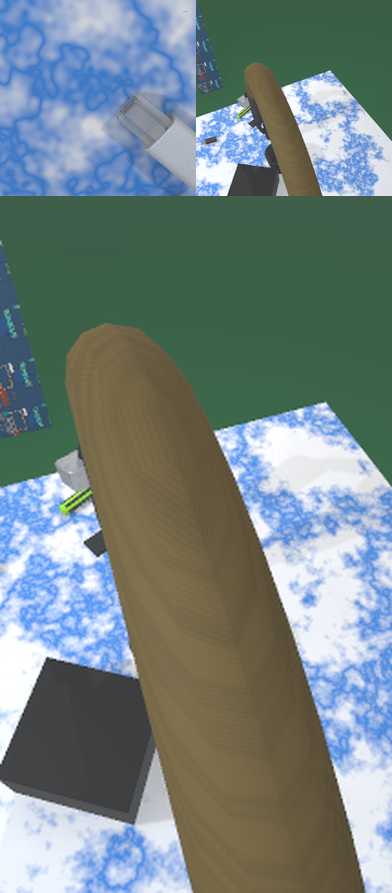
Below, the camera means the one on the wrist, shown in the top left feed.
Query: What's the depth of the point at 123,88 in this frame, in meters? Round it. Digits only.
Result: 0.16
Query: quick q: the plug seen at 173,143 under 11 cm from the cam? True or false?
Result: false
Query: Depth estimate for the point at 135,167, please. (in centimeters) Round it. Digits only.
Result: 17
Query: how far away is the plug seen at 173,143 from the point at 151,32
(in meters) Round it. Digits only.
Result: 0.04
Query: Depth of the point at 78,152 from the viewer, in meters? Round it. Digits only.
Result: 0.16
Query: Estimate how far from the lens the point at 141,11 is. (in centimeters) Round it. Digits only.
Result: 15
